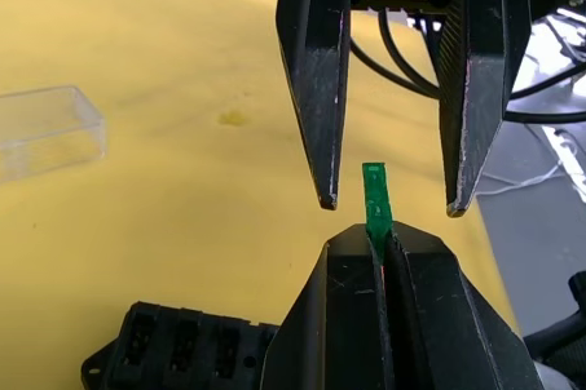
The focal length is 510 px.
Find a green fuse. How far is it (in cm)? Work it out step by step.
Pixel: (377, 204)
Edge pixels: (375, 163), (381, 257)
Apparent size = √((381 - 375)² + (257 - 163)²) = 94 px
Real size ≈ 1.7 cm
Depth = focal length · real size / apparent size = 510 · 1.7 / 94 = 9.2 cm
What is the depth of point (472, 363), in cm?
6.1
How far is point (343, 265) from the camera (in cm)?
7.5
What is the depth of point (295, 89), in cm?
10.8
